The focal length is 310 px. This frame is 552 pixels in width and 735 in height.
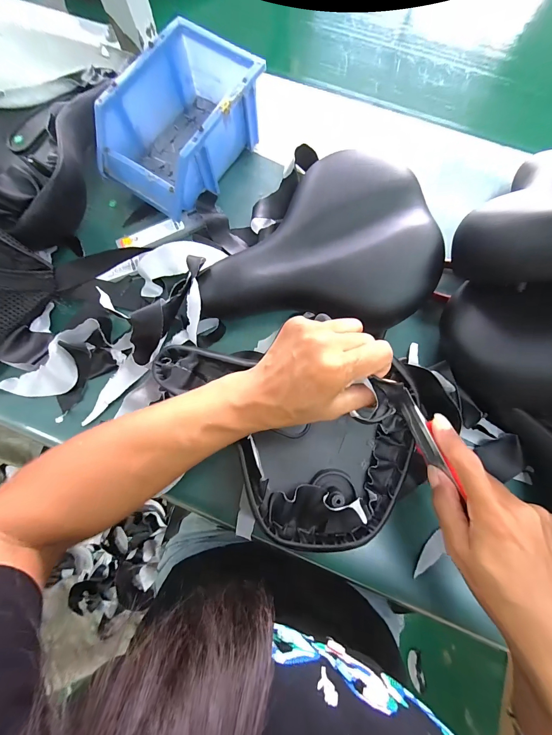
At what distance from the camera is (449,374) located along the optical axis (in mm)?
302

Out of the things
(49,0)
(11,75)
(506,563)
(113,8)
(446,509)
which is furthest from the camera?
(49,0)

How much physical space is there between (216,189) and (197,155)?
0.181ft

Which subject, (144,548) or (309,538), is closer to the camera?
(309,538)

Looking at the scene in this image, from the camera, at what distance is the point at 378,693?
0.570 feet

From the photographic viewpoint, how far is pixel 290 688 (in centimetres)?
15.9

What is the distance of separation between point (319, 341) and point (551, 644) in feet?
0.749

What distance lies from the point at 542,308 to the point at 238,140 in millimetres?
369

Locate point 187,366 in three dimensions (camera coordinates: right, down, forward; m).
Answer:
(-0.084, -0.001, 0.291)

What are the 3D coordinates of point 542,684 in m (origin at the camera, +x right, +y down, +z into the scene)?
(0.161, 0.192, 0.185)

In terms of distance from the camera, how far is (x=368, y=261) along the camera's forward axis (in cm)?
28.5

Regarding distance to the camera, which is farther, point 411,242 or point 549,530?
point 411,242

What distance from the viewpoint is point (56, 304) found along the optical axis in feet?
1.135

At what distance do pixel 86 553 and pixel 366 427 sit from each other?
0.736 metres

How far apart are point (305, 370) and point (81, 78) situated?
0.458 metres

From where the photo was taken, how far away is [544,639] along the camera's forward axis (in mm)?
184

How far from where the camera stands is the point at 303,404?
216 millimetres

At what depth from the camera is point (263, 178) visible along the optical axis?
399mm

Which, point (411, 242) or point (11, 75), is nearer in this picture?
point (411, 242)

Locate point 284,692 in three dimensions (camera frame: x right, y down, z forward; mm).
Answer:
(4, 167, 157)

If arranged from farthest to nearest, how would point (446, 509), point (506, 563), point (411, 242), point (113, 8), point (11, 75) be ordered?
point (11, 75), point (113, 8), point (411, 242), point (446, 509), point (506, 563)

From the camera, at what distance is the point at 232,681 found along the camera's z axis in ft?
0.474

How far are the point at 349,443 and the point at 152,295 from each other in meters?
0.262
